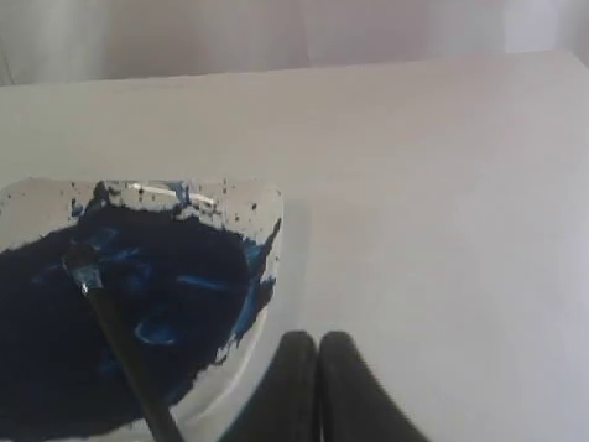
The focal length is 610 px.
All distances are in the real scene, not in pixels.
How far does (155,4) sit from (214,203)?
16.02 inches

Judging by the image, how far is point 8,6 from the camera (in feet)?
2.579

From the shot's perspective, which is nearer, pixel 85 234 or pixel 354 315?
pixel 354 315

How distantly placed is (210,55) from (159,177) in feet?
1.058

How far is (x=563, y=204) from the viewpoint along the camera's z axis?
44.9cm

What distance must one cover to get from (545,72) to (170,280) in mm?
473

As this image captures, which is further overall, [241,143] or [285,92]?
[285,92]

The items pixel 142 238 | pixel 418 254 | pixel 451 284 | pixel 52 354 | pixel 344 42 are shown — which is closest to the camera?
pixel 52 354

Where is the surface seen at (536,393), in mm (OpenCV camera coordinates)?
(125, 89, 315)

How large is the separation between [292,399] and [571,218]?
39.7 centimetres

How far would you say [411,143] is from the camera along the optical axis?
0.547 meters

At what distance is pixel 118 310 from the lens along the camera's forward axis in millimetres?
387

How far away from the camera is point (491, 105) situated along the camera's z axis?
595 millimetres

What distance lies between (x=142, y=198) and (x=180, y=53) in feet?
1.225

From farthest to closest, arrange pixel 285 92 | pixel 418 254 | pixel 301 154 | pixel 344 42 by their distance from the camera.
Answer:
1. pixel 344 42
2. pixel 285 92
3. pixel 301 154
4. pixel 418 254

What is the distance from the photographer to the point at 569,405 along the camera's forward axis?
0.306 meters

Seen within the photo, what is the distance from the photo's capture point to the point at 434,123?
575mm

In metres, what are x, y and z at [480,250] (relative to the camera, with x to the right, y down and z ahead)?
(0.126, 0.020, 0.413)

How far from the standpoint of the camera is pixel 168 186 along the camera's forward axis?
1.591 ft

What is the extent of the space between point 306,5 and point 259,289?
0.492m

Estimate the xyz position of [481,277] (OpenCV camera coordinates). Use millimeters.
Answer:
(120, 37, 390)

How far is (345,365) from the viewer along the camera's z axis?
0.329 ft

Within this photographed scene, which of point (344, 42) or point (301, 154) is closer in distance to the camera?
point (301, 154)
